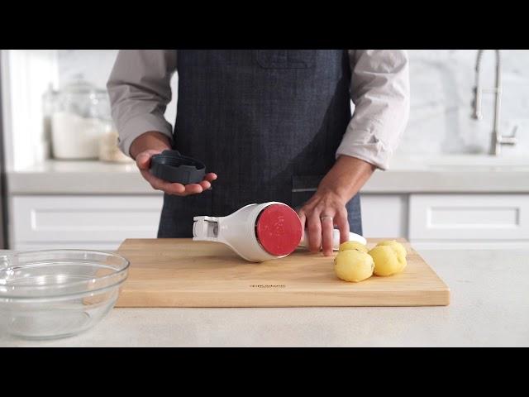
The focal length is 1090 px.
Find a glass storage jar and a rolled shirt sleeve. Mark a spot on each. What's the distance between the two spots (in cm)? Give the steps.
Glass storage jar: at (78, 120), depth ≈ 327.8 cm
Rolled shirt sleeve: at (377, 105), depth ≈ 208.2 cm
Difference across the image ≈ 77.3 cm
Depth difference = 327.8 - 208.2 = 119.6 cm
Total distance = √(difference across the image² + depth difference²) = √(77.3² + 119.6²) = 142.4 cm
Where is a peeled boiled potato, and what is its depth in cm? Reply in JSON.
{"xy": [353, 265], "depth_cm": 164.9}
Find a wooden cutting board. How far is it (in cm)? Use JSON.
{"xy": [262, 281], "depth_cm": 166.5}
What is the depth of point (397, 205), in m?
2.836
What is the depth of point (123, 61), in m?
2.233
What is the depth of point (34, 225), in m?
2.851
